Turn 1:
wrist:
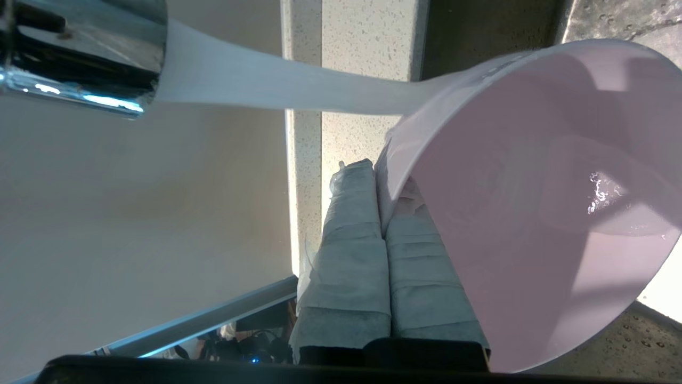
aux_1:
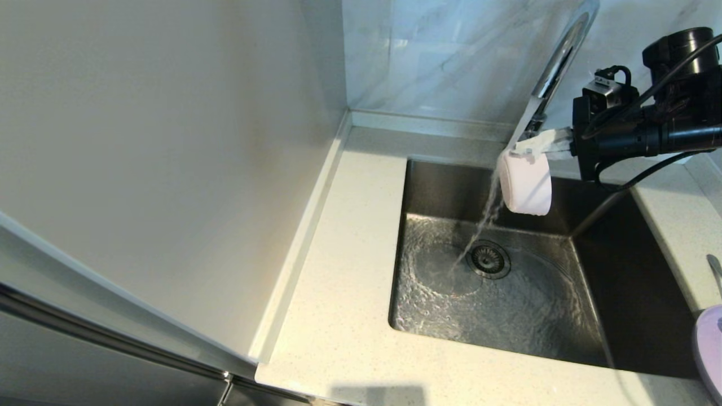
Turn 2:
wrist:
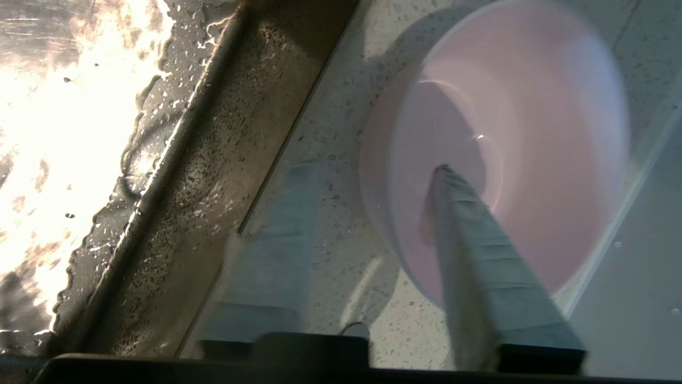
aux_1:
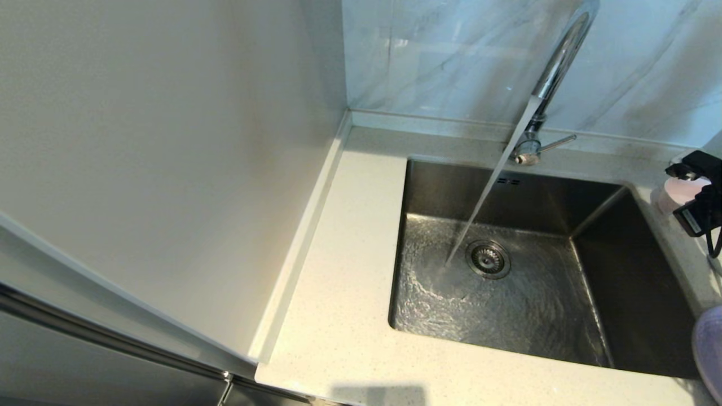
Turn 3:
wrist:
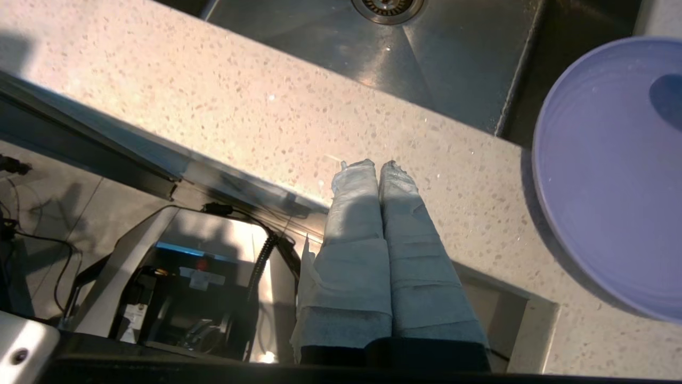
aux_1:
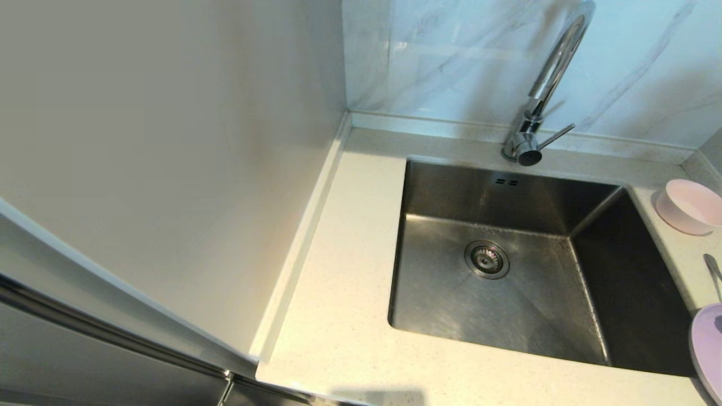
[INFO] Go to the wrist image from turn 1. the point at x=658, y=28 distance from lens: 34.1 cm
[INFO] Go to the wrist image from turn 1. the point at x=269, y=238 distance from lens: 53.2 cm
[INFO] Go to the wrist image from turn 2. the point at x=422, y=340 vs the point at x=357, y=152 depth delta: 4.4 cm
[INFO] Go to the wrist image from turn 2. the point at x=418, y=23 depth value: 16.0 cm
